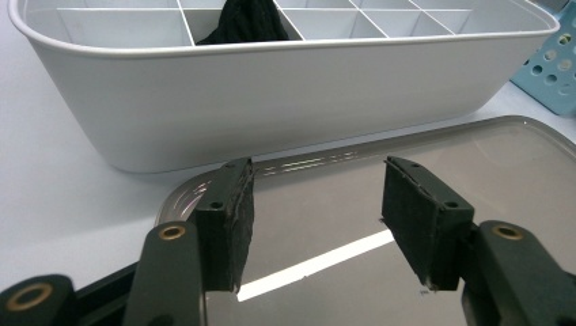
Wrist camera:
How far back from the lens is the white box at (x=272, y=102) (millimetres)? around 143 mm
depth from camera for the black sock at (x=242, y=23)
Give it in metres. around 0.139 m
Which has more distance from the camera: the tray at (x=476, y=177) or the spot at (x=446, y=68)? the tray at (x=476, y=177)
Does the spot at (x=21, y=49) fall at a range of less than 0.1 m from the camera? no
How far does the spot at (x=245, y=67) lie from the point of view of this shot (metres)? around 0.120 m
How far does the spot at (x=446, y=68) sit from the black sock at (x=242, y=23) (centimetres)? around 12.1 cm
